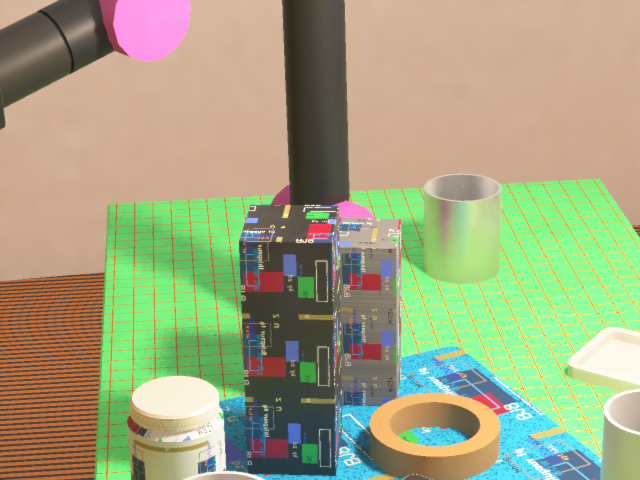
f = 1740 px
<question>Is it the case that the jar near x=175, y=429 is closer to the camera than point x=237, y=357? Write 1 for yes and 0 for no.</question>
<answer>1</answer>
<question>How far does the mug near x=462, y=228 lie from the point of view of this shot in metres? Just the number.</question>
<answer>1.75</answer>
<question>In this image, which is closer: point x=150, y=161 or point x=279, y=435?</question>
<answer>point x=279, y=435</answer>
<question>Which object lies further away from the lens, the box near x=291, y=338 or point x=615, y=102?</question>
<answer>point x=615, y=102</answer>
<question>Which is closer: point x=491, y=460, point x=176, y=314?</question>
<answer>point x=491, y=460</answer>
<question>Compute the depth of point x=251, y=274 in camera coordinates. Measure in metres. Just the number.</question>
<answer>1.36</answer>
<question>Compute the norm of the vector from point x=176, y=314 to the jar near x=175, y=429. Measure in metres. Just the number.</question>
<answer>0.42</answer>
